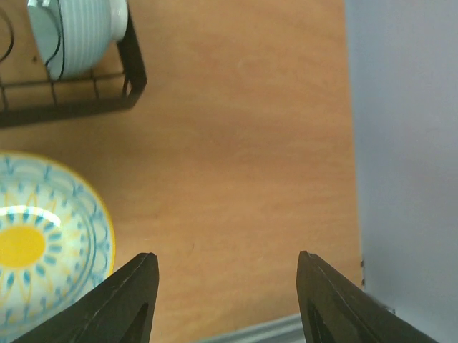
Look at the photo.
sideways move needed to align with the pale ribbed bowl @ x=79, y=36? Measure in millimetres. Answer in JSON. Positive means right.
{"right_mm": -107}
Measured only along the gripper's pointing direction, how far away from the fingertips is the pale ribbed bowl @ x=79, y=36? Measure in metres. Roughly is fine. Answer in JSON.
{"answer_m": 0.15}
